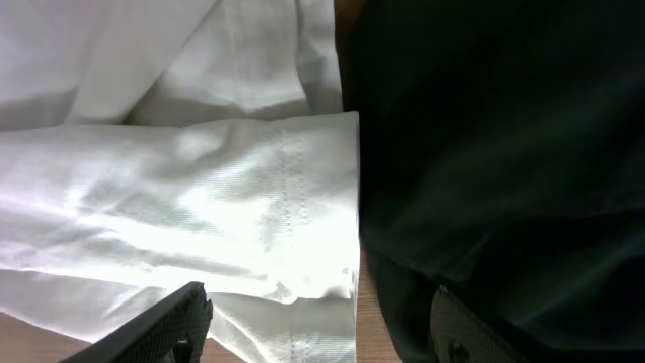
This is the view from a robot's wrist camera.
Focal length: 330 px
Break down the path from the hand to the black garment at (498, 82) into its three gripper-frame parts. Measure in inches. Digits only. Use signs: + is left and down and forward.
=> -2.1, -2.3, +1.2
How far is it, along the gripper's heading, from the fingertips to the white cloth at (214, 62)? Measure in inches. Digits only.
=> 2.0
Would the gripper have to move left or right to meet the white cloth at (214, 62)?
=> left
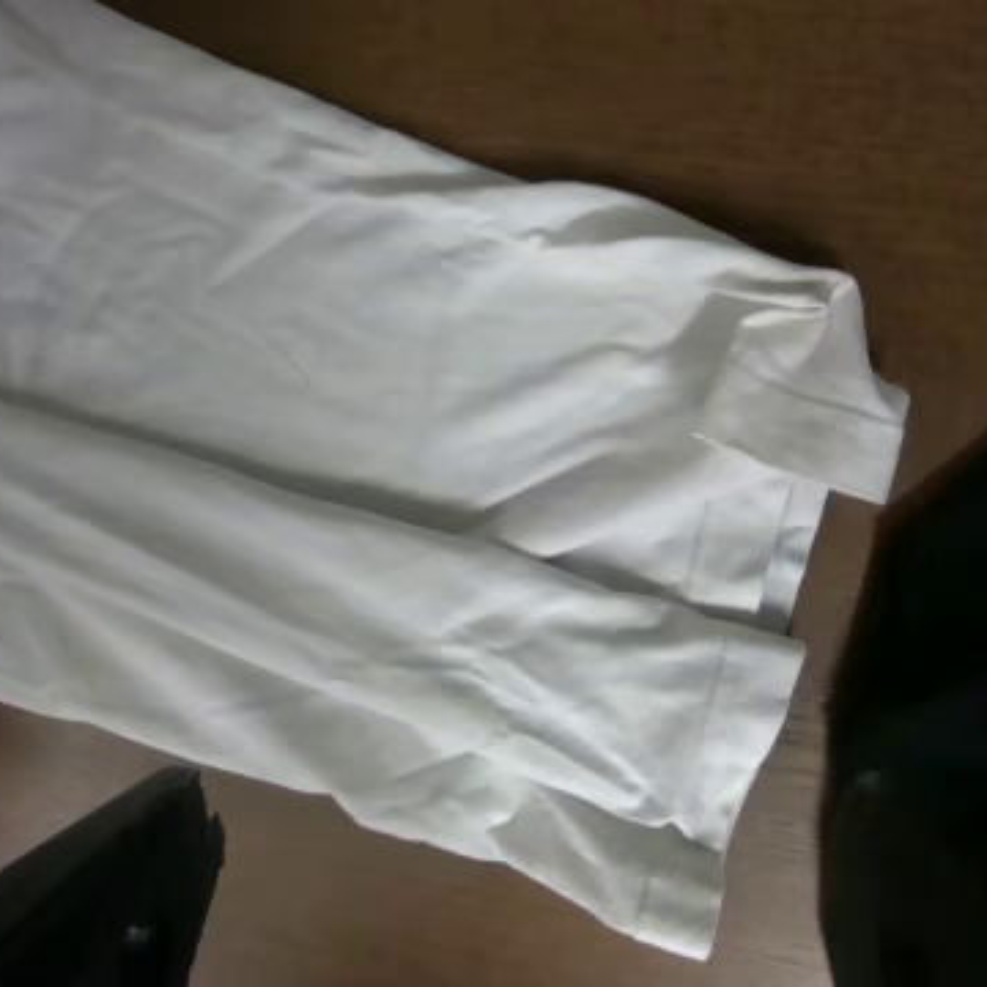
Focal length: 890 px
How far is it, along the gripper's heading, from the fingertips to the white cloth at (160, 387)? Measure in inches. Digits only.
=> 9.6
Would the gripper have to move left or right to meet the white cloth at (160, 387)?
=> left
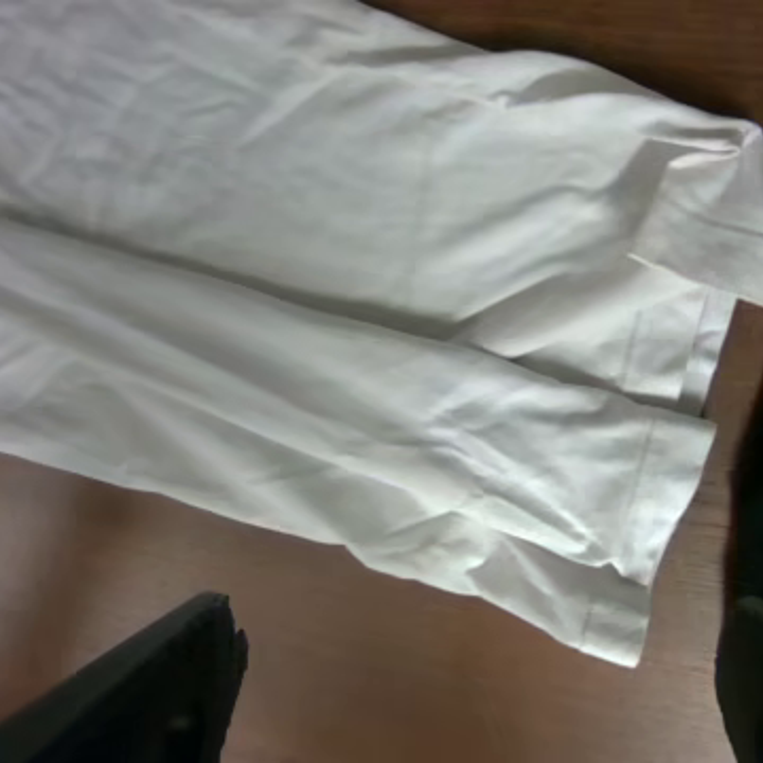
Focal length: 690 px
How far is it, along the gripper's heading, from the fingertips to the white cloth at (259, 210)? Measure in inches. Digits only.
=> 9.7
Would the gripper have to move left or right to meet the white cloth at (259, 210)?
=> left
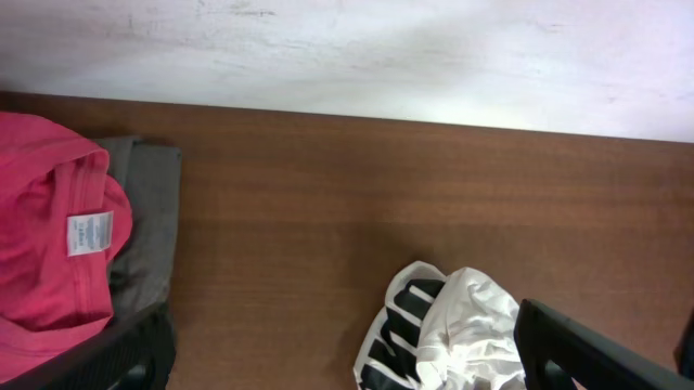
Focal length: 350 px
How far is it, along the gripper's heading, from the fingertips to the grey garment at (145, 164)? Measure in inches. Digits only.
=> 11.4
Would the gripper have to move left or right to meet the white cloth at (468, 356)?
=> right
